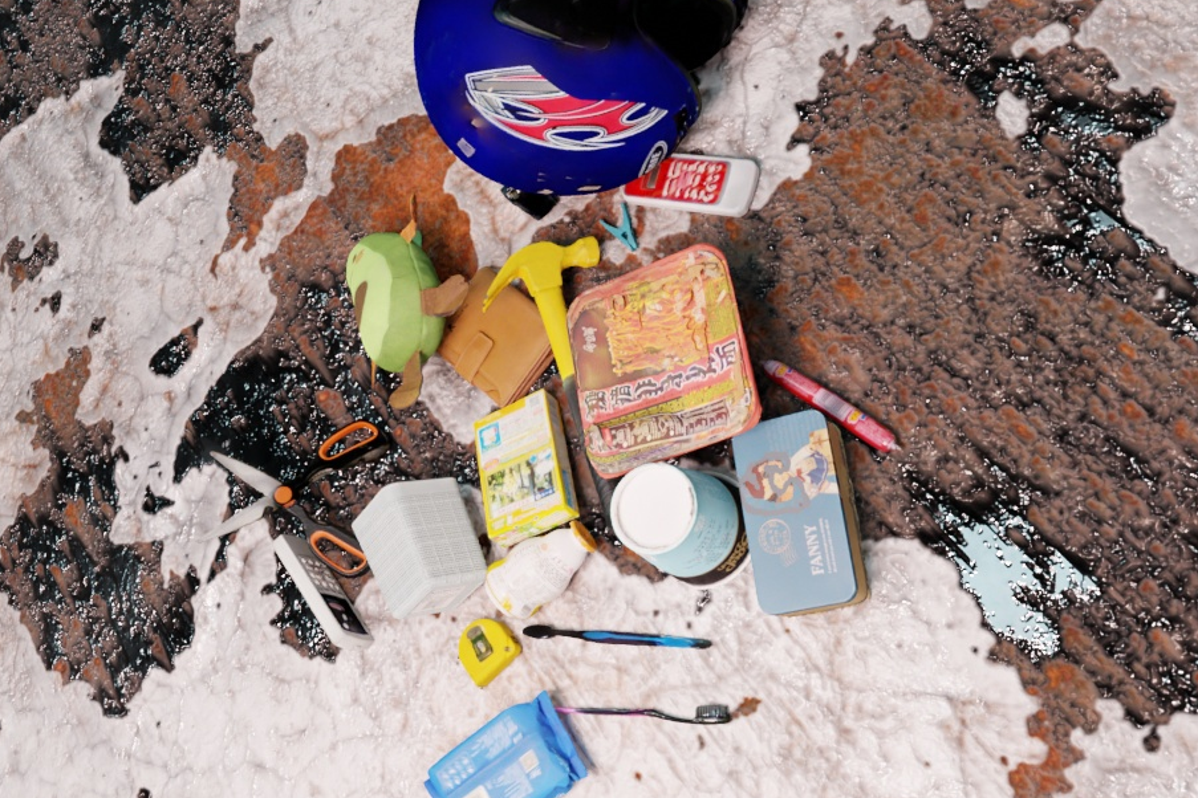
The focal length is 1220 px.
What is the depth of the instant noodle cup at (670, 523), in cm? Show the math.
Edge pixels: (610, 522), (742, 522)
Actual size across the view ≈ 11.5 cm
Apparent size = 742 − 610 = 132 px
Depth = focal length × actual size / apparent size = 1220 × 11.5 / 132 = 106.3 cm
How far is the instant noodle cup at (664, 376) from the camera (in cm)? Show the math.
Edge pixels: (578, 392), (743, 333)
Actual size across the view ≈ 15.8 cm
Apparent size = √((743 − 578)² + (392 − 333)²) = 175 px
Depth = focal length × actual size / apparent size = 1220 × 15.8 / 175 = 110.1 cm
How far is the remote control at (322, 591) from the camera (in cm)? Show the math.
Edge pixels: (287, 534), (355, 647)
Actual size across the view ≈ 13.8 cm
Apparent size = √((355 − 287)² + (647 − 534)²) = 132 px
Depth = focal length × actual size / apparent size = 1220 × 13.8 / 132 = 127.5 cm
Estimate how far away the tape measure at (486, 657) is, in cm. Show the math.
Edge pixels: (466, 670), (510, 629)
Actual size across the view ≈ 5.9 cm
Apparent size = √((510 − 466)² + (670 − 629)²) = 60 px
Depth = focal length × actual size / apparent size = 1220 × 5.9 / 60 = 120.0 cm
